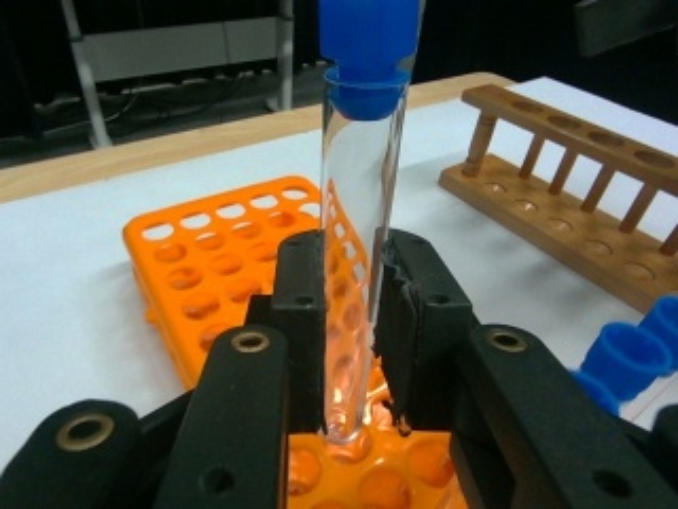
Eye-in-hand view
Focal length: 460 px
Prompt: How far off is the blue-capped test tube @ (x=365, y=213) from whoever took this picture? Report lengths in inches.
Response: From where the picture was taken, the blue-capped test tube @ (x=365, y=213) is about 3.0 inches away.

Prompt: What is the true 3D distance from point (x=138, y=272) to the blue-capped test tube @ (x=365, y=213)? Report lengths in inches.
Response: Measured point to point, point (x=138, y=272) and the blue-capped test tube @ (x=365, y=213) are 7.6 inches apart.

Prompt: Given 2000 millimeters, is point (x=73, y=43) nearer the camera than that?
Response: yes

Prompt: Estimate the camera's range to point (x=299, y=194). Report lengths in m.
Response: Looking through the camera, point (x=299, y=194) is about 0.339 meters away.

